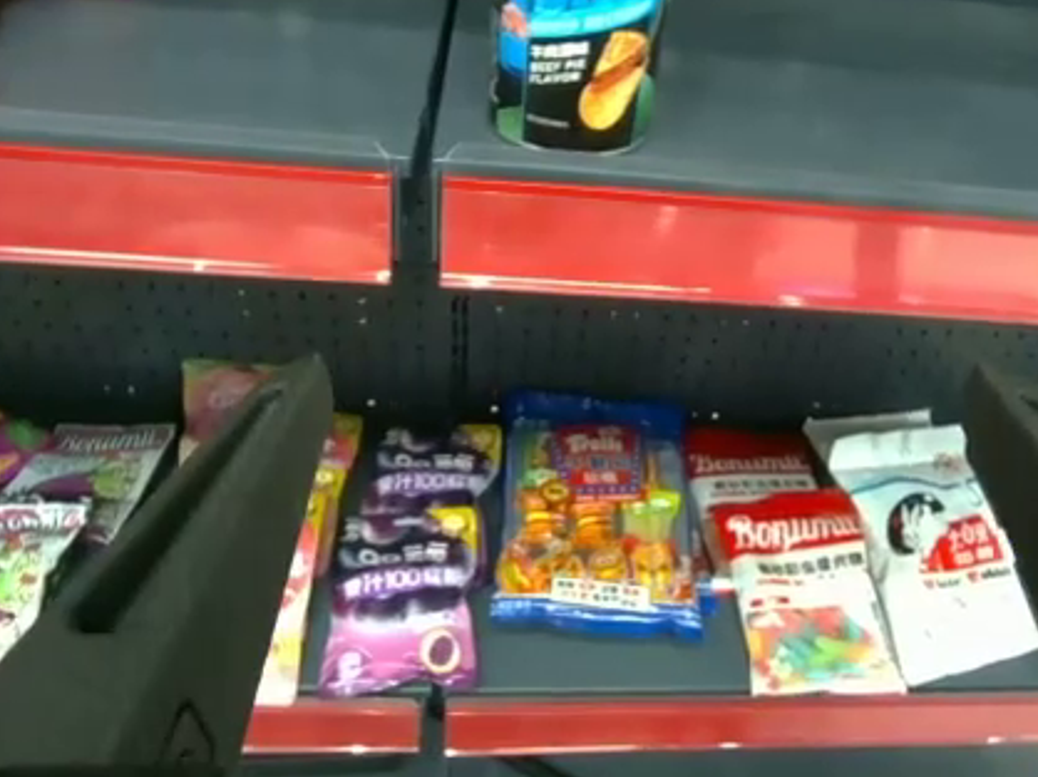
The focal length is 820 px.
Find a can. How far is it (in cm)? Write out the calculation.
Location: (577, 11)
Edges: (495, 58), (656, 58)
Span in the image = 656 − 495 = 161 px
Real span ≈ 5.9 cm
Distance = focal length × real span ÷ span in the image = 820 × 5.9 ÷ 161 = 30.0 cm
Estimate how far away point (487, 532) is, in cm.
68.5
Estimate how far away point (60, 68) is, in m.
0.324
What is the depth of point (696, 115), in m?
0.354
